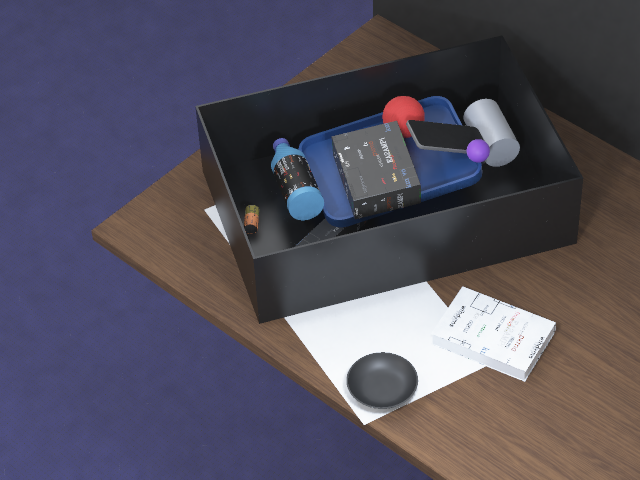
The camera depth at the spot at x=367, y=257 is eleven feet.
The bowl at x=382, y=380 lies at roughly ten feet from the camera.
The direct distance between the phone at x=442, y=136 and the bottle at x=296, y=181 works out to one foot.
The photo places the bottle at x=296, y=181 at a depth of eleven feet.
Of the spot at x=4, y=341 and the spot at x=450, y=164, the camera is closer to the spot at x=450, y=164.
